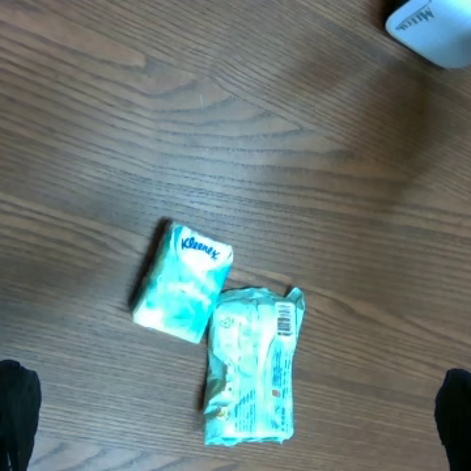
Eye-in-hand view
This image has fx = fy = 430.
<question>Closer to the gripper's fingertips: the small teal pack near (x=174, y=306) or the barcode?</question>
<answer>the small teal pack</answer>
<question>Which horizontal direction in the frame should the gripper slide to line up with the packet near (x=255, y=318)?</question>
<answer>right</answer>
<question>Is a 9.8 cm forward movement of the gripper going to overshoot the packet with the fingertips? True or false?</question>
<answer>false</answer>
